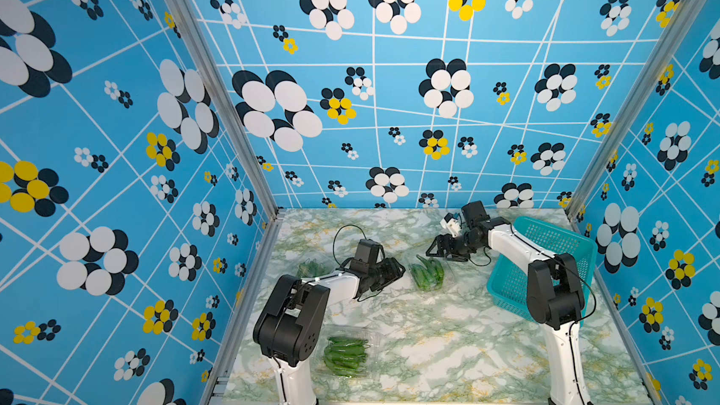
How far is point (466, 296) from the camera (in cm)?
99.3
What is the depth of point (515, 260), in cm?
70.3
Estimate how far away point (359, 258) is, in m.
0.799
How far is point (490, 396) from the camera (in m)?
0.807
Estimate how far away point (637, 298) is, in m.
0.929
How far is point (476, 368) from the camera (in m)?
0.854
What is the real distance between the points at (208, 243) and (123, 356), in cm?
35.1
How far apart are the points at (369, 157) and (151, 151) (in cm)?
60.3
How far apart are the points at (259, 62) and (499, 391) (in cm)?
109.0
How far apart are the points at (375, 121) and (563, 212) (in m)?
0.809
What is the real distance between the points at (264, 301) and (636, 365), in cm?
112.6
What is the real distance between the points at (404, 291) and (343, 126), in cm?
56.2
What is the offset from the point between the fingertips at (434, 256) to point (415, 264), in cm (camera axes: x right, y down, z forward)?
-6.2, 2.7, 2.3
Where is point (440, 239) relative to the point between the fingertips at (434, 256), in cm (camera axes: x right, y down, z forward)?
0.8, -5.8, -8.2
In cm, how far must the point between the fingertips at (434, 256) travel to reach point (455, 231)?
11.2
